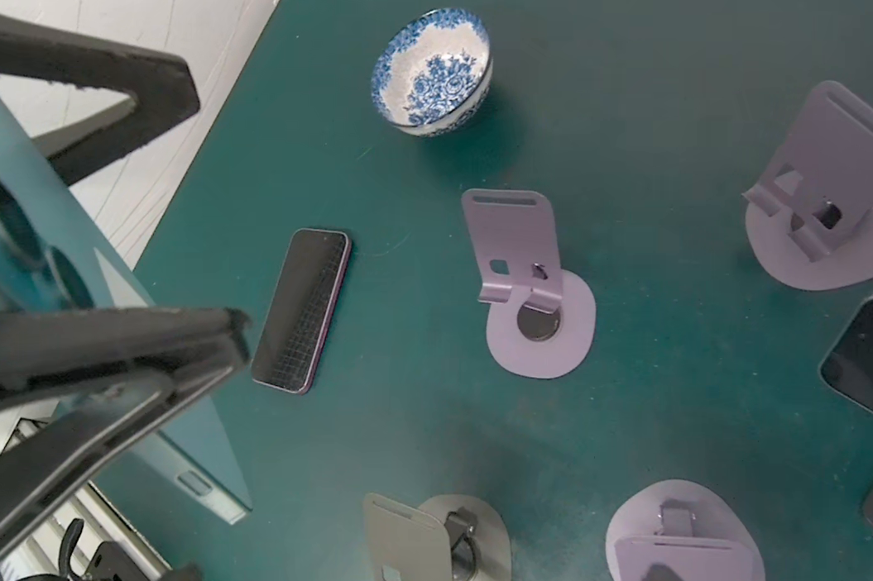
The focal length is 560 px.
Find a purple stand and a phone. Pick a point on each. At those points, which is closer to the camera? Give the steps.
Purple stand: at (827, 231), depth ≈ 32.0 cm
Phone: at (285, 359), depth ≈ 51.7 cm
Compare the depths: 32.0 < 51.7
Answer: purple stand
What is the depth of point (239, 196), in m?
0.64
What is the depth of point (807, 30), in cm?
41.8
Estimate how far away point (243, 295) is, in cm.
57.8
